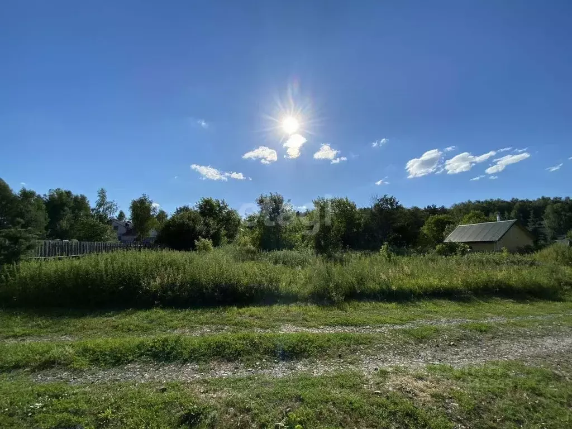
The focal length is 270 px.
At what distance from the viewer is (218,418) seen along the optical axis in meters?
3.08

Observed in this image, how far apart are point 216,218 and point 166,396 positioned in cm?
3102

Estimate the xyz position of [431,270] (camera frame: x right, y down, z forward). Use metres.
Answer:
(6.32, 2.41, 11.88)

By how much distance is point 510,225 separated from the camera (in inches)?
1361

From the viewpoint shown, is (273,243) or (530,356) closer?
(530,356)

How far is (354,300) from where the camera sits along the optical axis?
8.95 meters

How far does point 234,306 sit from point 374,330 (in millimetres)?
3963

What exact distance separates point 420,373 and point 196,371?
3.39 m

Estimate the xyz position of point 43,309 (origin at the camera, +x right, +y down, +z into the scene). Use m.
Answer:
(-6.91, 2.70, 7.81)

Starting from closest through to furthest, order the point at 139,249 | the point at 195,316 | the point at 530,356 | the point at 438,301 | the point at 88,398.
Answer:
the point at 88,398
the point at 530,356
the point at 195,316
the point at 438,301
the point at 139,249

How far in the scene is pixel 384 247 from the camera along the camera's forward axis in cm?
1692

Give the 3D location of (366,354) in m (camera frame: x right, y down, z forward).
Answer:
(1.43, 2.47, 4.83)

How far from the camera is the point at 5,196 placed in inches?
1237

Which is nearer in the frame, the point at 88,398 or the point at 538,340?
the point at 88,398

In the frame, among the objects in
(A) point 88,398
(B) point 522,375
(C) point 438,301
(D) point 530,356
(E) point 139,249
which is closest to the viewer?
(A) point 88,398

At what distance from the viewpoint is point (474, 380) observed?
3994 mm

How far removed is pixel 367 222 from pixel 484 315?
22.9m

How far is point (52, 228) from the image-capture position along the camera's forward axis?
4838cm

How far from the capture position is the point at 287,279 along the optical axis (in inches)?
403

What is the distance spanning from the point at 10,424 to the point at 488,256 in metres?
22.3

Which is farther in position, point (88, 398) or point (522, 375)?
point (522, 375)

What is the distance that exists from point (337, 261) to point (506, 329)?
24.4 feet

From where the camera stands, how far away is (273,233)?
2797 centimetres
